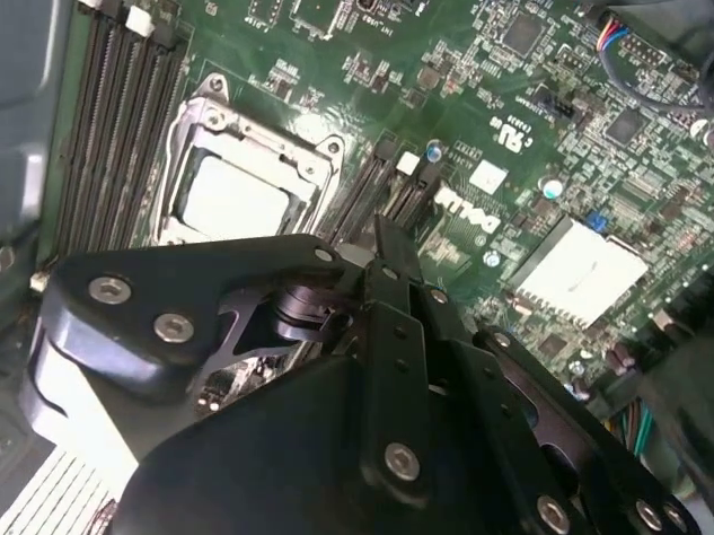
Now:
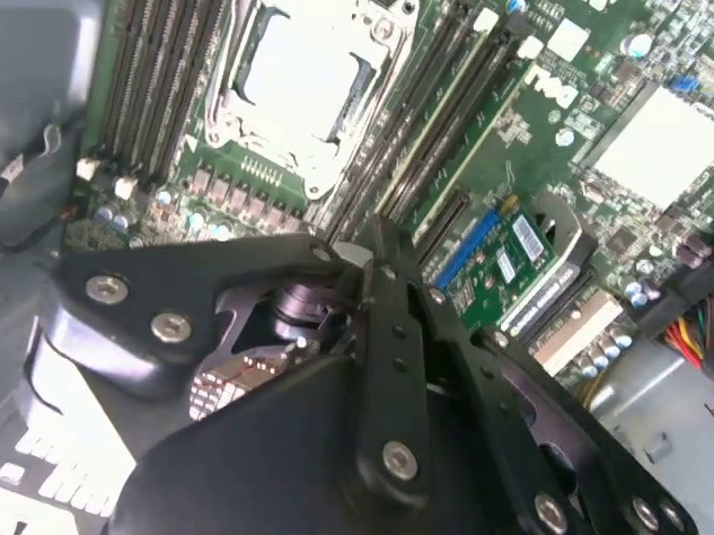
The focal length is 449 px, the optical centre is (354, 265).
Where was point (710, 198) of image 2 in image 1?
[633, 311]
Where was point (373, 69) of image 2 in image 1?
[303, 201]
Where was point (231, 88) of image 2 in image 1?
[171, 214]
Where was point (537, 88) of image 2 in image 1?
[462, 216]
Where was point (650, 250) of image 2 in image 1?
[581, 353]
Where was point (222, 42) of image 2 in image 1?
[161, 173]
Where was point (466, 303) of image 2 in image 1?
hidden
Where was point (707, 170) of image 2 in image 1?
[629, 289]
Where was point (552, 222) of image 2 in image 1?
hidden
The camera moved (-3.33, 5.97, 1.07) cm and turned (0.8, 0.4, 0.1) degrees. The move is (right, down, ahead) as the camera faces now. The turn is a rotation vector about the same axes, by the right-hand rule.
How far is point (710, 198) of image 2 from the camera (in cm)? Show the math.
In image 1: (633, 311)
Lens distortion: small
Without the rotation = (633, 311) rotated by (-0.8, -0.4, -0.1) degrees = (629, 317)
Shift in y = 317 - 198 = 119 px
Pixels from centre = 317 - 265 = 52 px
Depth = (focal length * move down - pixels from centre * move ahead) / shift = (449 * 5.97 - 52 * 1.07) / 119 = (2680.53 - 55.64) / 119 = 2624.89 / 119 = 22.1 cm
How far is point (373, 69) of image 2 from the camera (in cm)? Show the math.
In image 1: (303, 201)
Lens distortion: small
Without the rotation = (303, 201) rotated by (-0.8, -0.4, -0.1) degrees = (300, 207)
Shift in y = 207 - 69 = 138 px
Pixels from centre = 207 - 265 = -58 px
Depth = (focal length * move down - pixels from centre * move ahead) / shift = (449 * 5.97 - (-58) * 1.07) / 138 = (2680.53 - (-62.06)) / 138 = 2742.59 / 138 = 19.9 cm
